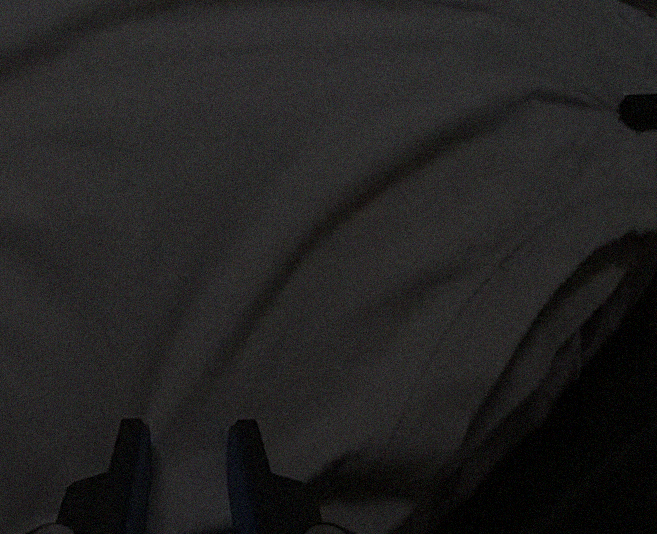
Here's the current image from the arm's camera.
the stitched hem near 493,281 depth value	150 millimeters
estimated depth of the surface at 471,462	142 millimeters
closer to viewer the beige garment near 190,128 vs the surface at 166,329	the surface at 166,329
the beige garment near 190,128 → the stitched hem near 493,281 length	97 millimeters
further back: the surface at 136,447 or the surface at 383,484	the surface at 383,484
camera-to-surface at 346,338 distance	128 millimeters
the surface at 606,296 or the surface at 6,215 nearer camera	the surface at 6,215
